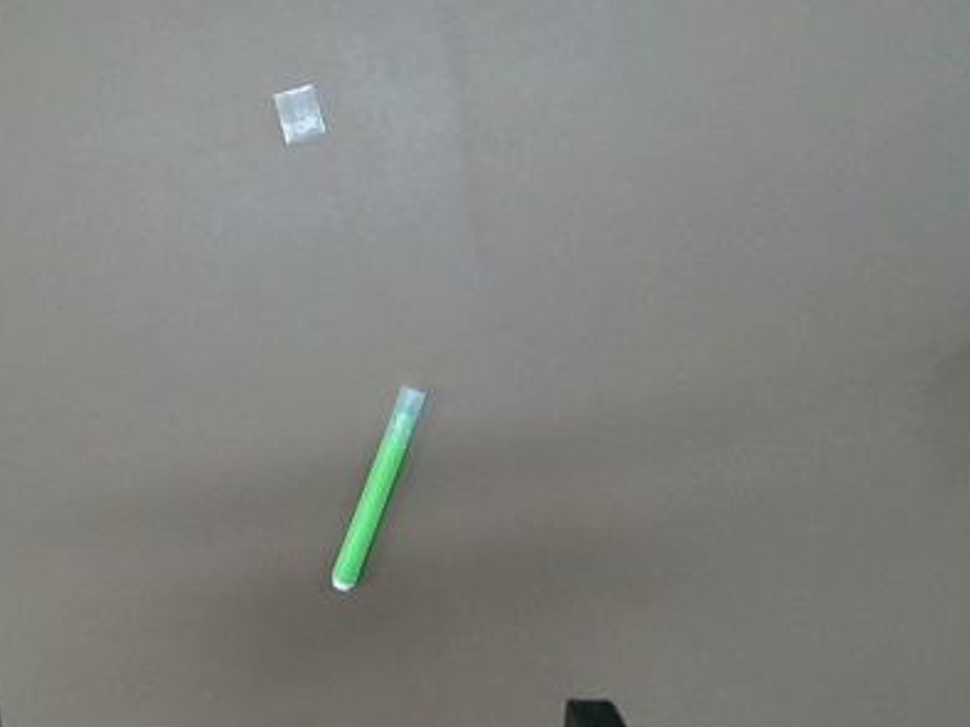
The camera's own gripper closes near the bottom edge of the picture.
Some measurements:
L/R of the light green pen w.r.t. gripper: right
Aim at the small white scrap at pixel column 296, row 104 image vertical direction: up
